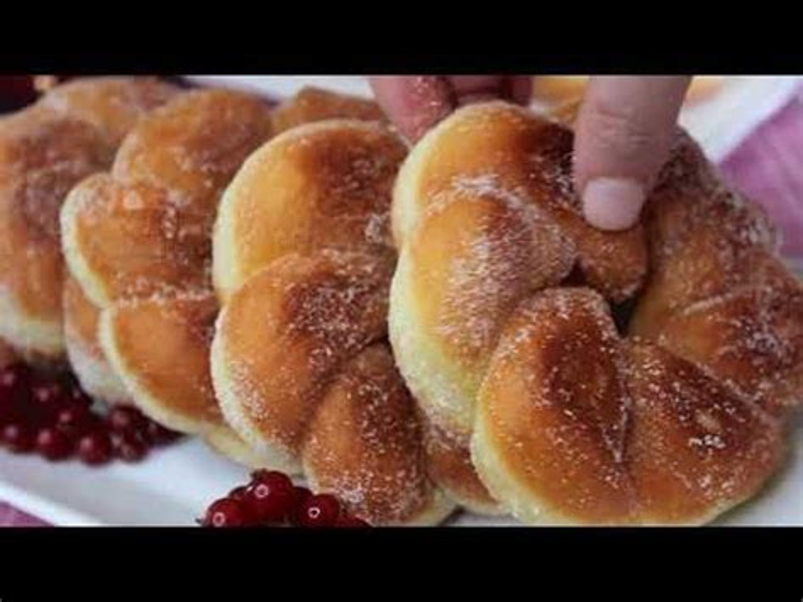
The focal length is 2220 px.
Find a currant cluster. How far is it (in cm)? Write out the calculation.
Pixel: (276, 506)
Edge pixels: (212, 504), (368, 524)
Apparent size = sqrt((368 - 212)^2 + (524 - 504)^2) = 157 px
Actual size ≈ 3.4 cm
Depth = focal length * actual size / apparent size = 2220 * 3.4 / 157 = 48.1 cm
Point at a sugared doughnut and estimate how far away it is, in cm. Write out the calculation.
Pixel: (563, 336)
Edge pixels: (400, 170), (769, 475)
Apparent size = sqrt((769 - 400)^2 + (475 - 170)^2) = 479 px
Actual size ≈ 10.3 cm
Depth = focal length * actual size / apparent size = 2220 * 10.3 / 479 = 47.7 cm
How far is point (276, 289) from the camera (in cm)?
49.6
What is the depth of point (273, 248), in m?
0.505
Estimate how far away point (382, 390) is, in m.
0.493
